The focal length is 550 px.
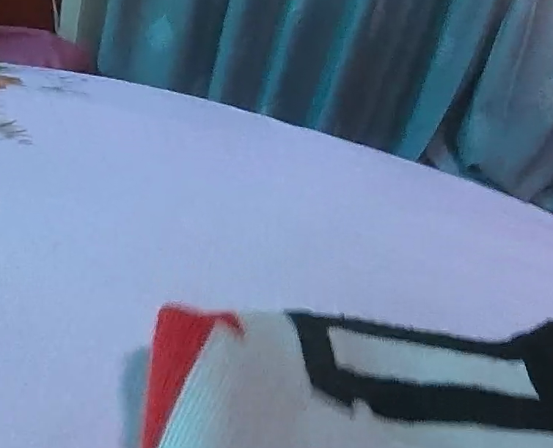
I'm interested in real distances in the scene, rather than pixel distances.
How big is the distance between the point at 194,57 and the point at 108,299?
4.054 ft

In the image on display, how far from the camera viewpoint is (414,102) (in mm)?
1390

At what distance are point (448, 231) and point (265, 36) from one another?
1101 mm

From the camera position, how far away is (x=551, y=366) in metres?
0.245

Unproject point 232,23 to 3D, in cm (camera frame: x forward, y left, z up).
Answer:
(129.4, 9.6, 50.2)

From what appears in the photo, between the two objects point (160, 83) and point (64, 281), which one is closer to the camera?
point (64, 281)

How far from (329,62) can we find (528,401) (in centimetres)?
122.6

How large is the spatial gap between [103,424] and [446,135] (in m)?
1.362

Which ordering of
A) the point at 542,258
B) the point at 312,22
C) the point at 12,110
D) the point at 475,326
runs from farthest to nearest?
the point at 312,22 → the point at 542,258 → the point at 12,110 → the point at 475,326

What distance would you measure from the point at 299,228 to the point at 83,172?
117 millimetres

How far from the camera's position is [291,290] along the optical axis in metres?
0.241

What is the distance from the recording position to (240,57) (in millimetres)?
1342

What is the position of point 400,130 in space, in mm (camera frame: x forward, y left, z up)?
(1430, -329, 256)

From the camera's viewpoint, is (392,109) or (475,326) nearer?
(475,326)

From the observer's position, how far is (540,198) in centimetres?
139.0

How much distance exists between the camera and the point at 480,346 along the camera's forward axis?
24.3 centimetres

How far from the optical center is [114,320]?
0.648ft

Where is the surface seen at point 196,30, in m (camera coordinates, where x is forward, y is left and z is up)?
(1.306, 0.183, 0.490)

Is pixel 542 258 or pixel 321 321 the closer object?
pixel 321 321

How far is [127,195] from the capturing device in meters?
0.269

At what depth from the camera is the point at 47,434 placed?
0.150m

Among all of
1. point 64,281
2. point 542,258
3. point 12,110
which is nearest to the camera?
point 64,281

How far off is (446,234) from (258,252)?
13.8 centimetres
